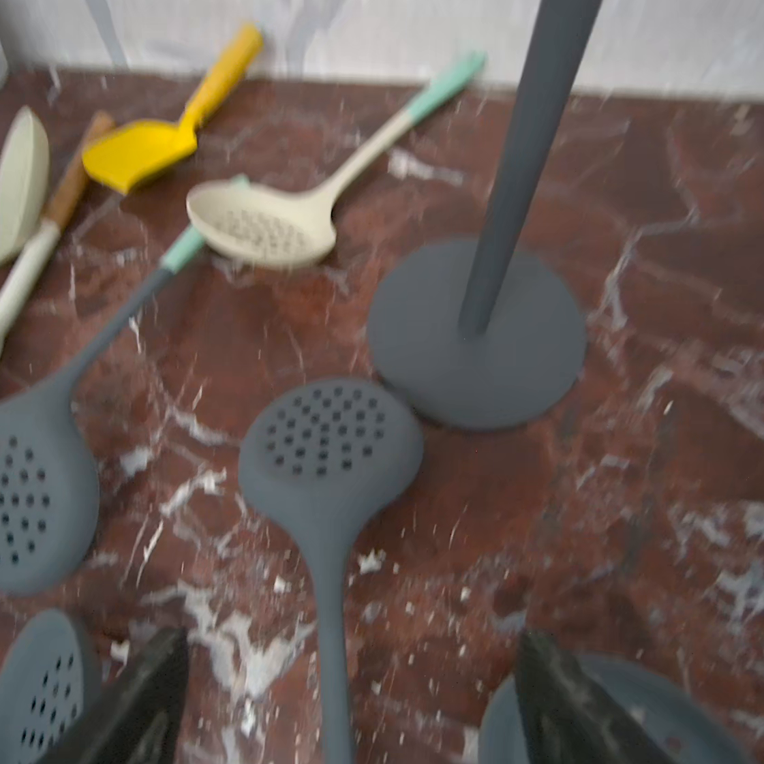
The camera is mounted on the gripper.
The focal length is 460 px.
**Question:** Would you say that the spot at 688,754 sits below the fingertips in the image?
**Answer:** Yes.

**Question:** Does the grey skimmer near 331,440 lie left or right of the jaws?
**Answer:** Left.

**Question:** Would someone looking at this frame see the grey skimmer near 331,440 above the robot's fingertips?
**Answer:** Yes.

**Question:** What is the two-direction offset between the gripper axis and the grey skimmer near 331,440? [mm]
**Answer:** Left: 11 mm and down: 43 mm.

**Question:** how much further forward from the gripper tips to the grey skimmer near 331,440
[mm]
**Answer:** Approx. 140 mm.

